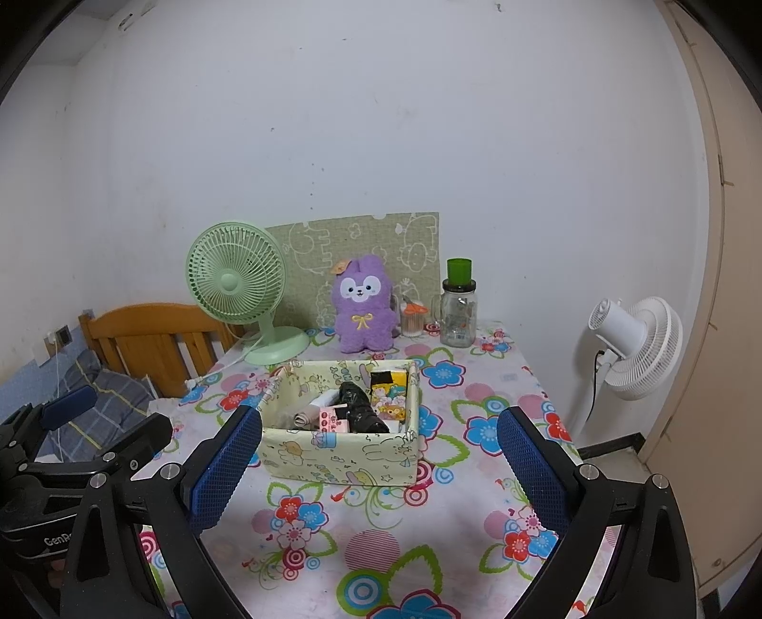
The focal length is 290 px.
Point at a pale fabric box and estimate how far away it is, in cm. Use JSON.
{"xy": [350, 458], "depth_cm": 29.8}
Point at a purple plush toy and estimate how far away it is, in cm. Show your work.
Location: (361, 297)
Opposite edges: (359, 259), (368, 349)
Span in the image = √((368 - 359)² + (349 - 259)²) = 90 px
Physical span ≈ 21.4 cm
Depth = focal length · physical span / span in the image = 290 · 21.4 / 90 = 69.0 cm
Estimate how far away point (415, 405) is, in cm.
32.3
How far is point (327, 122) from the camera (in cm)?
56.5
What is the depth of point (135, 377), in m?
0.84
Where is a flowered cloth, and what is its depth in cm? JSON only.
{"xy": [456, 544], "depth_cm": 24.0}
